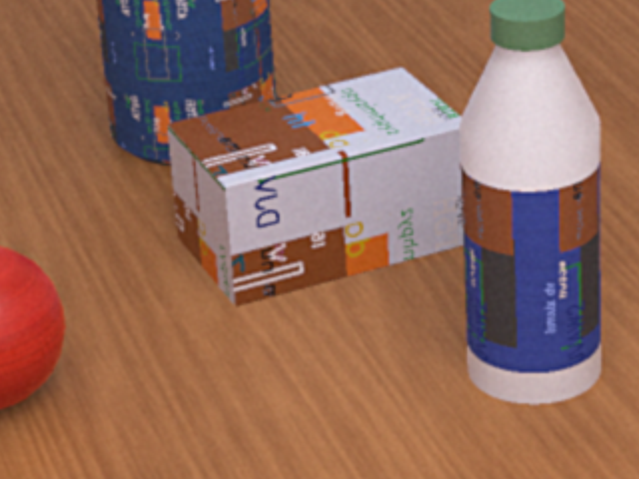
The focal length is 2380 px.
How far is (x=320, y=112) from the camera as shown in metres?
1.121

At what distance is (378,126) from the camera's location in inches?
43.49

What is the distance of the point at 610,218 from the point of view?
1.145 meters

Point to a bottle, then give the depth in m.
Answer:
(532, 212), 0.962 m

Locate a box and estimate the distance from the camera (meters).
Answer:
[318,184], 1.081 meters

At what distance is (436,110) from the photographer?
1.116 meters

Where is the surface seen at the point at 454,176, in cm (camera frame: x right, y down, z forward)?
(6.3, -2.9, 111.0)

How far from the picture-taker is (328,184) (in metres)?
1.083

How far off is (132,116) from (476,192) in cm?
29.1

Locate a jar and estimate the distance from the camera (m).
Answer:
(180, 0), 1.169 m

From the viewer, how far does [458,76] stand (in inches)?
51.05

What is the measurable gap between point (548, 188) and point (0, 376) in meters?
0.240

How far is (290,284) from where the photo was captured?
1098 millimetres

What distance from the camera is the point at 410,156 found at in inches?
43.11

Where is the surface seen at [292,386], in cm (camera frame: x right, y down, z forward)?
(-1.2, 6.3, 102.9)

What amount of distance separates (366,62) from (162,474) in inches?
15.95
